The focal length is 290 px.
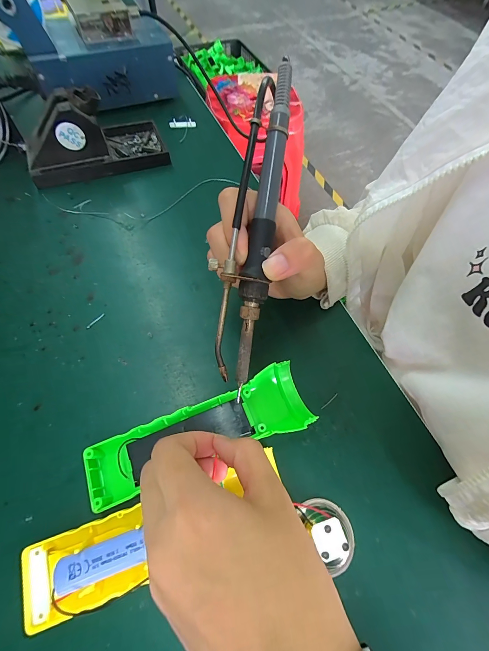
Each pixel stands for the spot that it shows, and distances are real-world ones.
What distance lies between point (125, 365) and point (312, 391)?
163 mm

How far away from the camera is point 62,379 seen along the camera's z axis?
0.784 feet

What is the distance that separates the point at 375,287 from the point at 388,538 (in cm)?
20.6

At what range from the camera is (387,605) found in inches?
7.26

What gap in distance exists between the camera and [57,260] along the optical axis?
11.51 inches

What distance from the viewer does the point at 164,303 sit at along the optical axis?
0.278 meters

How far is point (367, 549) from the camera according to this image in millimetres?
195

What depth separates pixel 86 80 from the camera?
0.368 metres

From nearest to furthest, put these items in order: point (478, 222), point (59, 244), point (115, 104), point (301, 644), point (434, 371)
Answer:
1. point (301, 644)
2. point (478, 222)
3. point (434, 371)
4. point (59, 244)
5. point (115, 104)

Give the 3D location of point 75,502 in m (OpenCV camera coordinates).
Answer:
(-0.116, 0.122, 0.198)

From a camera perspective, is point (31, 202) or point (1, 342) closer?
point (1, 342)

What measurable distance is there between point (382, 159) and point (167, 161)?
5.397ft

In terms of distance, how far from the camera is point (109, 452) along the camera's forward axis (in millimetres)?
213

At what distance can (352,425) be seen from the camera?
0.237 m

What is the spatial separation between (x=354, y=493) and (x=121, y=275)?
282mm

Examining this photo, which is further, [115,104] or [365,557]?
[115,104]

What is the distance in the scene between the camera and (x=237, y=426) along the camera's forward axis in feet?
0.723

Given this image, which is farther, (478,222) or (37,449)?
(37,449)

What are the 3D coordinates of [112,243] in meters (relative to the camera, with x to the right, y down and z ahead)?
(-0.142, -0.089, 0.308)

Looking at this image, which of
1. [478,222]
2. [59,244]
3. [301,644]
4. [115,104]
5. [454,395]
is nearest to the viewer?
[301,644]

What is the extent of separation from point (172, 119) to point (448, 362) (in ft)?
1.492

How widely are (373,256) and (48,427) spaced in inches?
12.11

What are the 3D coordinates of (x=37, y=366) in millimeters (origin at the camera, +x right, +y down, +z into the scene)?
(-175, 34, 242)
